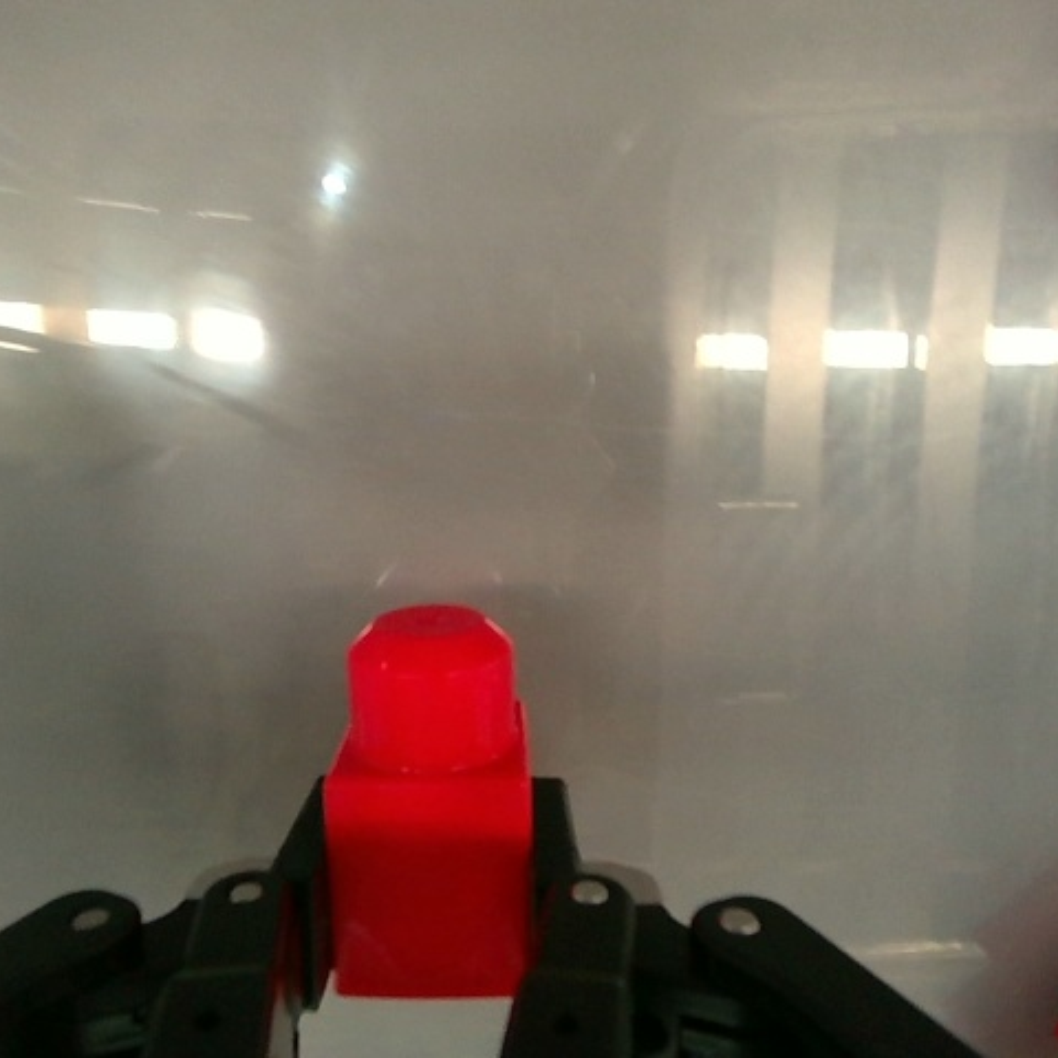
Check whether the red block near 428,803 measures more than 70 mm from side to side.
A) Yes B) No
B
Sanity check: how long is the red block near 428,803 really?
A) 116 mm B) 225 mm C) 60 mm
C
